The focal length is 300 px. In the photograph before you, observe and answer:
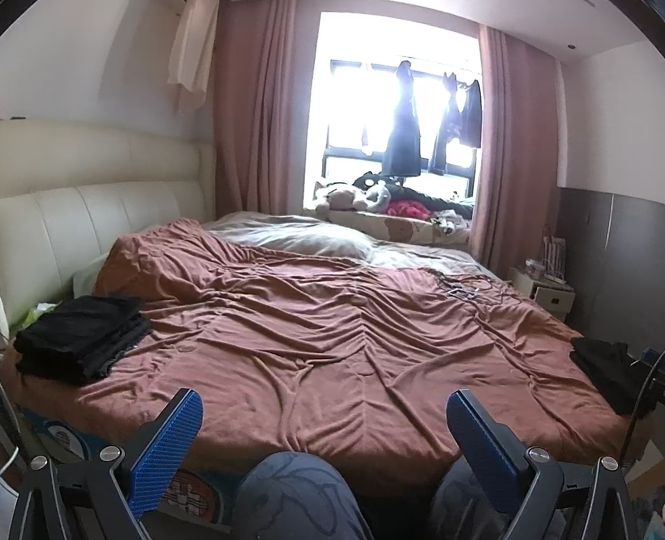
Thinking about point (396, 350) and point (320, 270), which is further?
point (320, 270)

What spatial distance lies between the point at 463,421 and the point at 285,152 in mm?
2013

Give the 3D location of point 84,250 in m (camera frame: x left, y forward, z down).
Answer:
(0.866, 0.775, -0.101)

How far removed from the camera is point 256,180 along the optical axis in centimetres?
187.0

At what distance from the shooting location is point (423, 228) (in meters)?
1.95

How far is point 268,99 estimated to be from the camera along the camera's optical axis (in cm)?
168.5

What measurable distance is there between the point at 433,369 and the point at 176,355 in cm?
52.8

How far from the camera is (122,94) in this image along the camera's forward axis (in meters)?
0.89

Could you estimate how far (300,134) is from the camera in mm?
1867

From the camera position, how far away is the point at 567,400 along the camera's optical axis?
44.3 centimetres

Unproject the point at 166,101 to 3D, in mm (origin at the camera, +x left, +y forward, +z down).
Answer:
(886, 1258, -962)

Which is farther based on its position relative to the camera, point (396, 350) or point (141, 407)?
point (396, 350)

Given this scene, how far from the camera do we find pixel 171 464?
0.07m

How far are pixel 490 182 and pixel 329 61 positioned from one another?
161.6cm

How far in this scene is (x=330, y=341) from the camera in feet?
2.10

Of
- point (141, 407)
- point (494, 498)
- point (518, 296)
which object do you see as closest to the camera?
point (494, 498)

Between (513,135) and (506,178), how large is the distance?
32.0 cm

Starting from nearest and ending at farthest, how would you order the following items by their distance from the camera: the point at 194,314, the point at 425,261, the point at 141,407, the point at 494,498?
1. the point at 494,498
2. the point at 141,407
3. the point at 194,314
4. the point at 425,261

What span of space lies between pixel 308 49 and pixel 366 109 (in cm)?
68.5

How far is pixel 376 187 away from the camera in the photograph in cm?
211.9

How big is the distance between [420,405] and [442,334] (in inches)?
13.23

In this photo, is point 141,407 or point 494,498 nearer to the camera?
point 494,498

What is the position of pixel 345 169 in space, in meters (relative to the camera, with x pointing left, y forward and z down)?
(-0.112, 2.461, -0.870)
